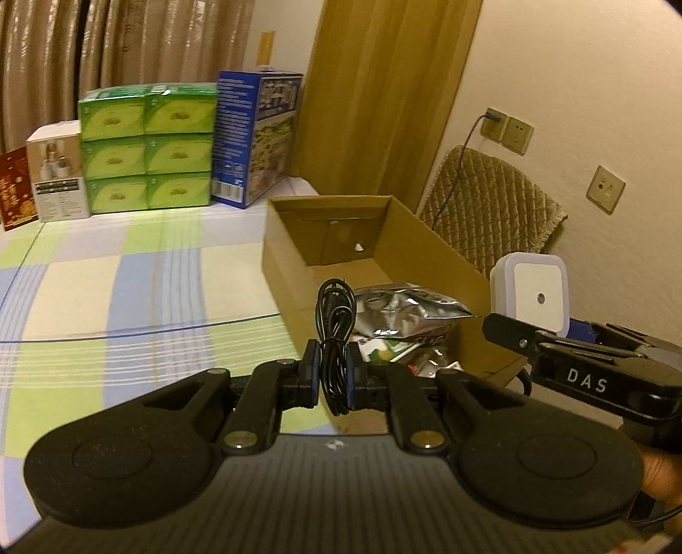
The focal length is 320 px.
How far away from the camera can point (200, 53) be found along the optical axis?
1049mm

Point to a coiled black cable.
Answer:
(335, 328)

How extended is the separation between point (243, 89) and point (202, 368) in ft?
1.521

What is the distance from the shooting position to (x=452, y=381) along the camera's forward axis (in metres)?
0.086

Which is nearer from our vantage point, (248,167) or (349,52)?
(248,167)

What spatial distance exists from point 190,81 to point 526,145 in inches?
51.89

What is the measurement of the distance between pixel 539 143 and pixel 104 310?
985mm

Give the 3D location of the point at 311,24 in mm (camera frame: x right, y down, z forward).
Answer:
(-57, -597, 601)

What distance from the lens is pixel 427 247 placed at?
45.0cm

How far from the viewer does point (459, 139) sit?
891 mm

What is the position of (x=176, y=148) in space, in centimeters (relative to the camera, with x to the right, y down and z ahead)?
(-29.3, -22.5, 50.4)

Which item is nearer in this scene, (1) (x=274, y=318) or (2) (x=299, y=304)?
(2) (x=299, y=304)

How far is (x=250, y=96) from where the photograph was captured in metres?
0.493

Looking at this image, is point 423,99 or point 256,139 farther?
point 423,99

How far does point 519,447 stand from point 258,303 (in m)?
0.417

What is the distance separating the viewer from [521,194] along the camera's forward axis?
68.6 centimetres

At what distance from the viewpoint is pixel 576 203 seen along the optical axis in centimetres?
60.1

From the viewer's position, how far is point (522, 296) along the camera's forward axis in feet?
0.606
